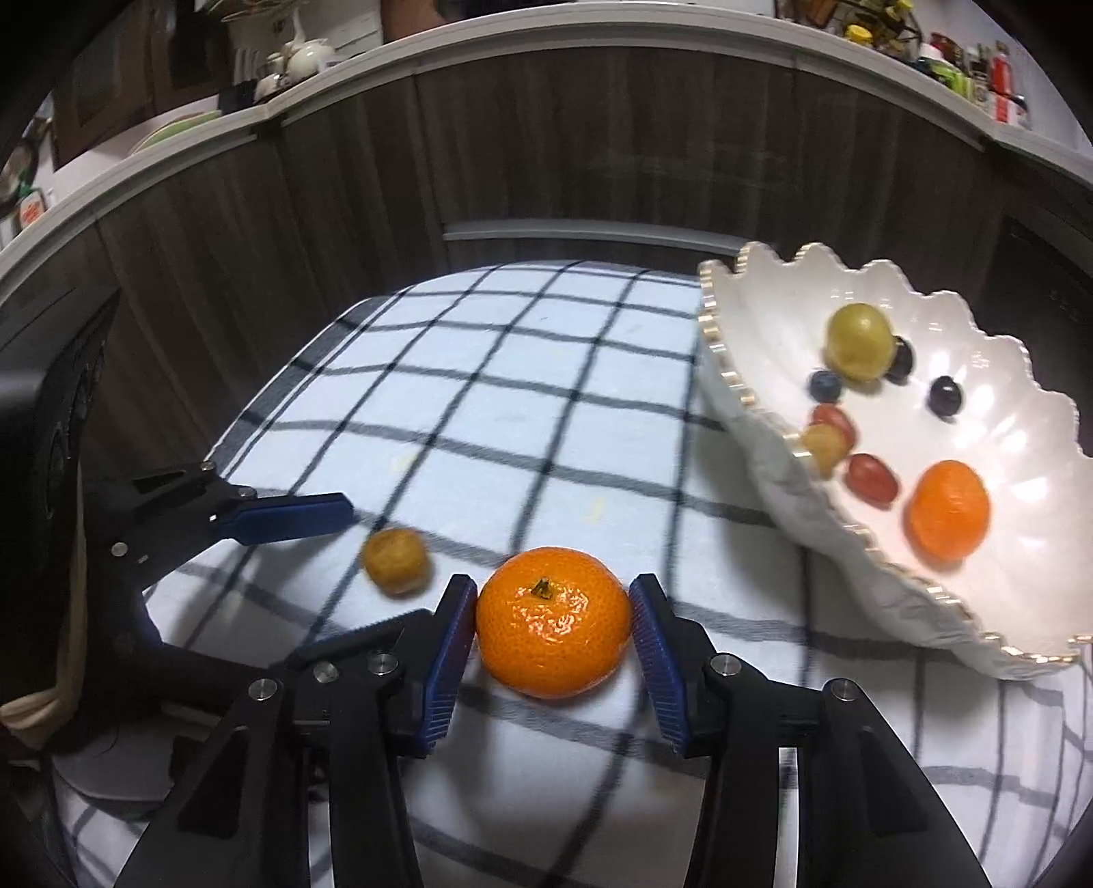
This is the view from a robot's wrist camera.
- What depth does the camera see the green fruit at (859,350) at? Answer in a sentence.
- The green fruit at (859,350) sits about 18.8 cm away.
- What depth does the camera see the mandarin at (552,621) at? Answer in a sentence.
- The mandarin at (552,621) sits about 10.1 cm away.
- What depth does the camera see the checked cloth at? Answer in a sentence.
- The checked cloth sits about 21.8 cm away.
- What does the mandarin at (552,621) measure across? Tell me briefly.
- 4.2 cm wide.
